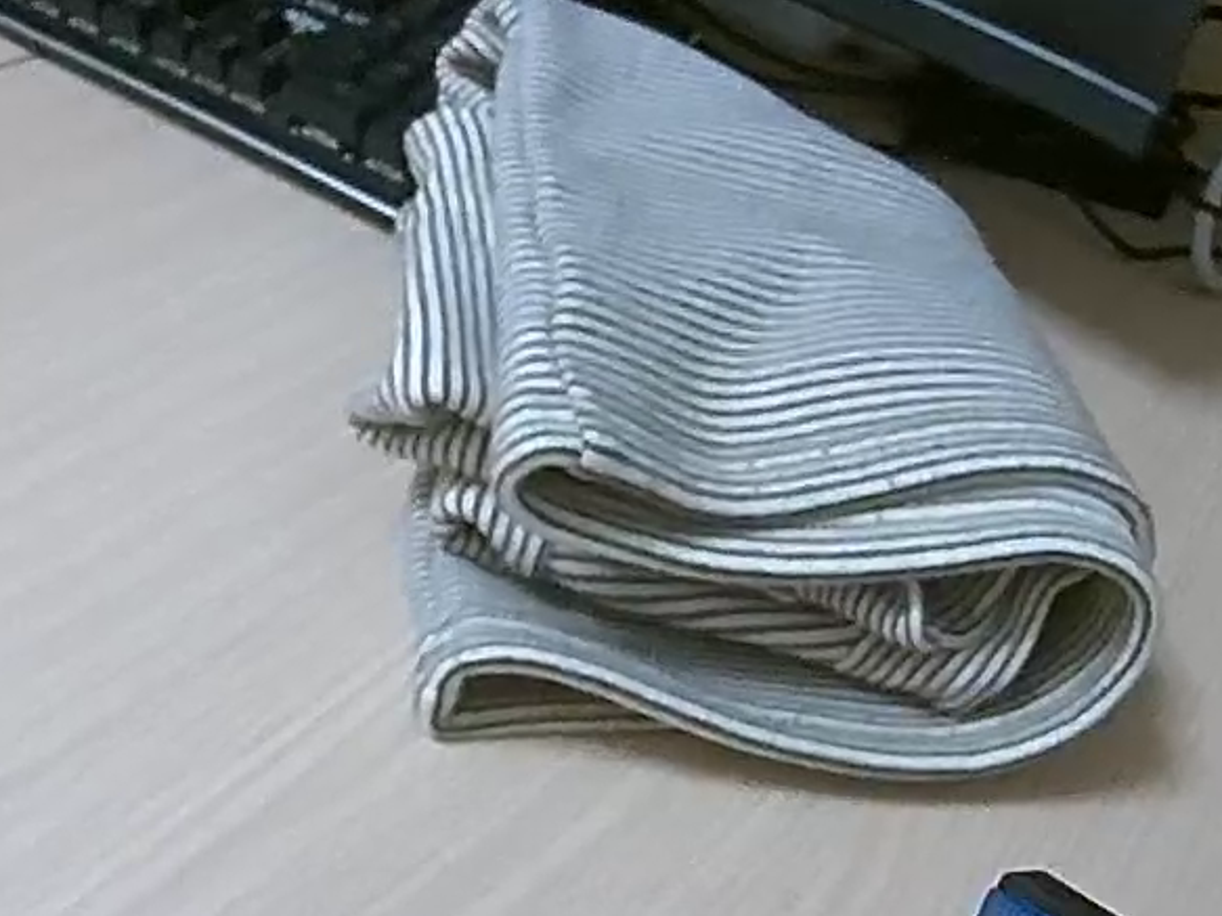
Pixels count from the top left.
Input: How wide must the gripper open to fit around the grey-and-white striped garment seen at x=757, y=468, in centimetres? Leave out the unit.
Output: 14.6
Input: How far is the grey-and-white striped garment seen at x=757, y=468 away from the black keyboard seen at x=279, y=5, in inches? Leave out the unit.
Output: 11.8
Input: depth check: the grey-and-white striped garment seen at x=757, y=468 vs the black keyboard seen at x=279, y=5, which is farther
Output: black keyboard
